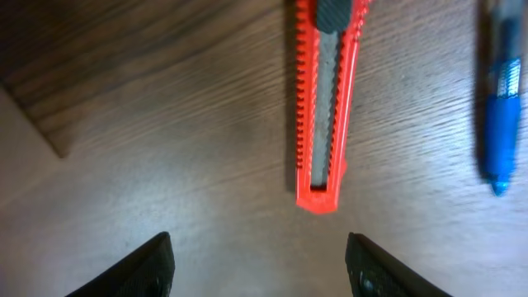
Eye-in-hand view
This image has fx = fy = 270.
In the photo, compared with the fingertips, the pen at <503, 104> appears higher.
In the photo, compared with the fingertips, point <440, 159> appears higher.
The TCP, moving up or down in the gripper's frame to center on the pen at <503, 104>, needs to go 4.1 centimeters up.
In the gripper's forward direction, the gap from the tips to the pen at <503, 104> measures 3.8 centimeters.
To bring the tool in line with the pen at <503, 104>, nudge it right.
